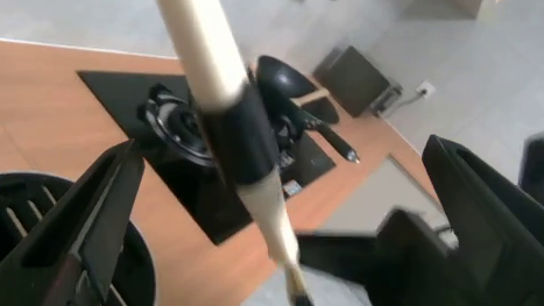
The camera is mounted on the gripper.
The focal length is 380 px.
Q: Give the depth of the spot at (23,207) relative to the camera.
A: 21.8 centimeters
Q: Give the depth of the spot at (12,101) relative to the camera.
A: 52.9 centimeters
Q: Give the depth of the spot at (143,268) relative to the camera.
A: 25.2 centimeters
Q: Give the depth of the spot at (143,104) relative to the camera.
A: 76.2 centimeters
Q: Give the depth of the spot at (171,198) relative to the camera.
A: 62.8 centimeters
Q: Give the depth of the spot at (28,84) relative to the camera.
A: 57.7 centimeters
